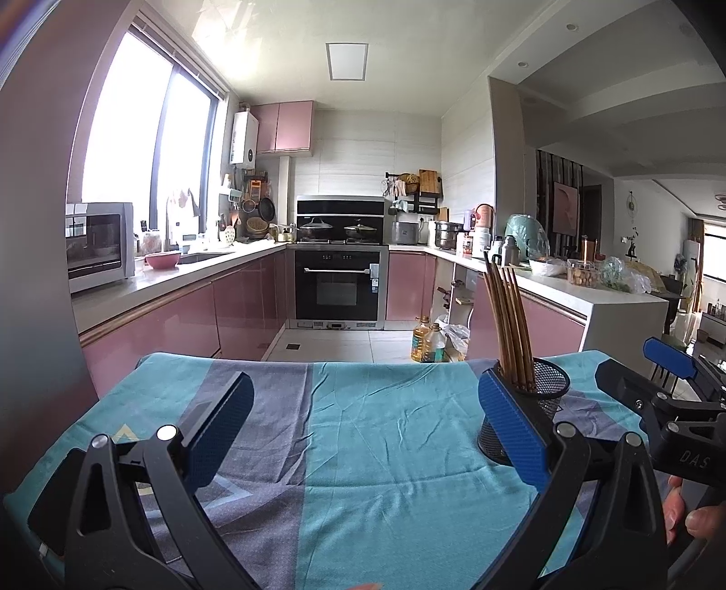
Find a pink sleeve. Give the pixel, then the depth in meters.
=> not in frame
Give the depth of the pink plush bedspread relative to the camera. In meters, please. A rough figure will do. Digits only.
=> not visible
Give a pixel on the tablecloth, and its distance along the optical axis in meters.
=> x=386, y=454, 0.3m
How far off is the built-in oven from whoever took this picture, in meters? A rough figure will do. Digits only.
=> 2.5
